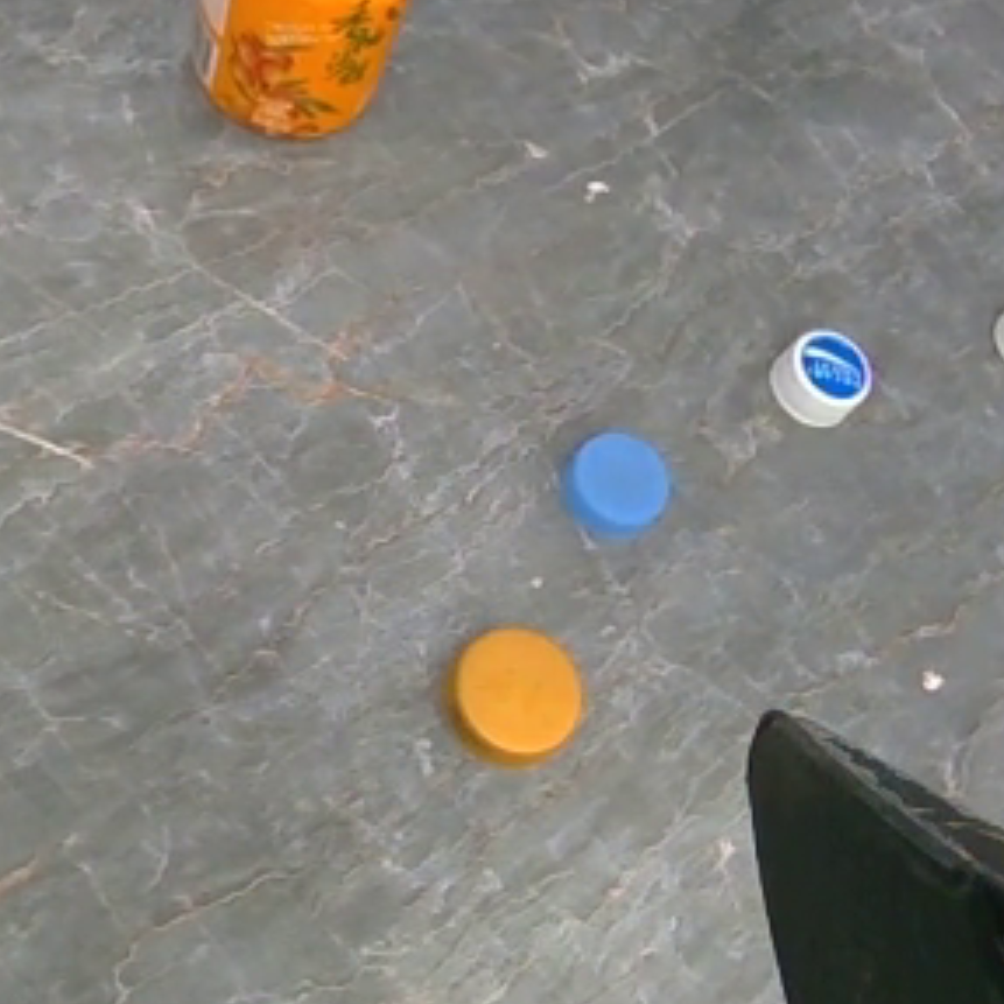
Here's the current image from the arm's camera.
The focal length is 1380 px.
Tell me if the blue cap located at 617,477 would slide into a 60 mm opening without touching the sides. yes
What's the camera depth reading for the blue cap located at 617,477? (Unit: mm) 428 mm
